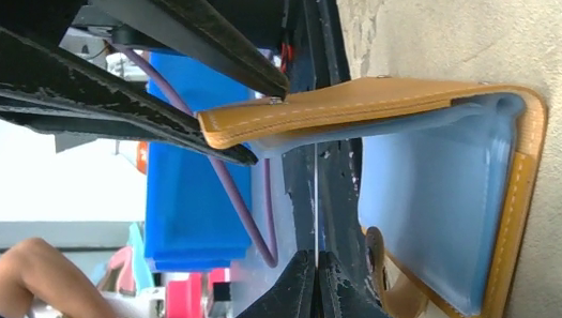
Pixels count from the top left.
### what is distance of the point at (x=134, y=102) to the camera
0.127 meters

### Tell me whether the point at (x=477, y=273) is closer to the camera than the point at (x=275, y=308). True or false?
false

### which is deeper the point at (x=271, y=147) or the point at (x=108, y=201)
the point at (x=108, y=201)

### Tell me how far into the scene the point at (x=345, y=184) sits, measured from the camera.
0.253 meters

